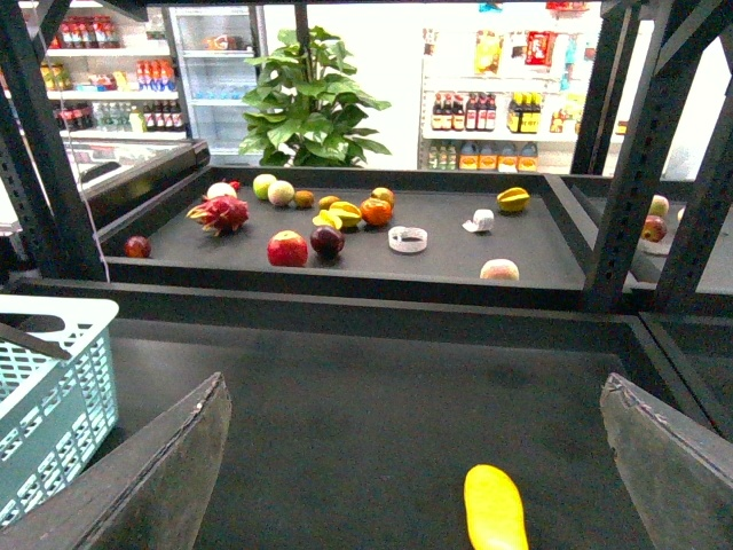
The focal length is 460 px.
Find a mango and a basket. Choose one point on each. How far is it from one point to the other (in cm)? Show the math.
Mango: at (495, 507), depth ≈ 50.7 cm
Basket: at (52, 394), depth ≈ 50.3 cm
Gap across the image ≈ 51.0 cm
Depth gap = 50.7 − 50.3 = 0.4 cm
Straight-line distance = √(gap across the image² + depth gap²) = √(51.0² + 0.4²) = 51.0 cm
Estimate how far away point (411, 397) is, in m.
0.713
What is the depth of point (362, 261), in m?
1.119
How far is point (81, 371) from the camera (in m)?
0.556
